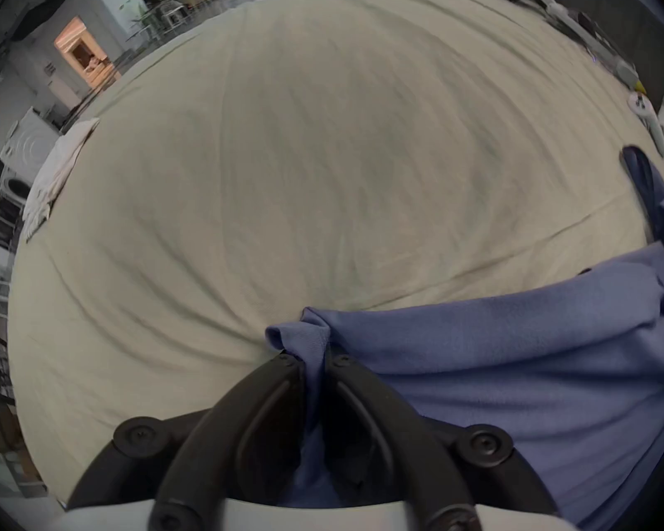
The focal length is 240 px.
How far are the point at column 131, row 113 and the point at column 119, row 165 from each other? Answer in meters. 0.128 meters
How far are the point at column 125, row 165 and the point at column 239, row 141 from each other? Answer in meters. 0.137 meters
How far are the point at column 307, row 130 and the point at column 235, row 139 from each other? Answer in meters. 0.050 meters
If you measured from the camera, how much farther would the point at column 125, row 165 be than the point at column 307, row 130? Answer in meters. 0.022 meters
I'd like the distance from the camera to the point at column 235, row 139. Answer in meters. 0.133 meters
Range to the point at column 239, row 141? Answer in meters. 0.133 meters
